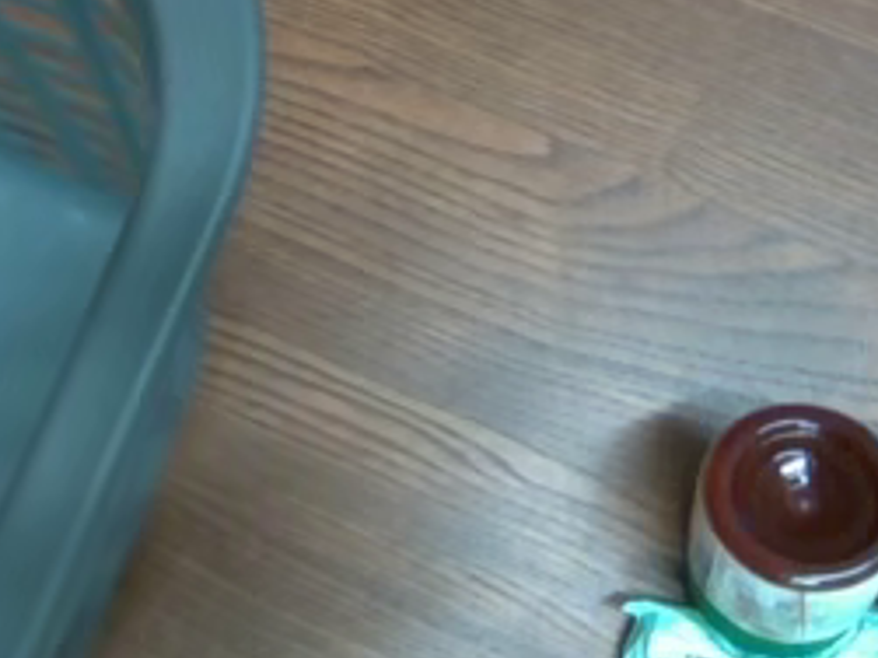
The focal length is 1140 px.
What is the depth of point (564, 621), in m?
0.444
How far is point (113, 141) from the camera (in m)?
0.374
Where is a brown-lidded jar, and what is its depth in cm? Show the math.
Position in the image: (802, 516)
Opposite edges: (742, 633), (849, 420)
Apparent span = sqrt((849 - 742)**2 + (633 - 420)**2) = 238 px
Real span ~ 8.3 cm
Distance = focal length * real span / apparent span = 1140 * 8.3 / 238 = 39.8 cm
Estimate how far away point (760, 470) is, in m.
0.370
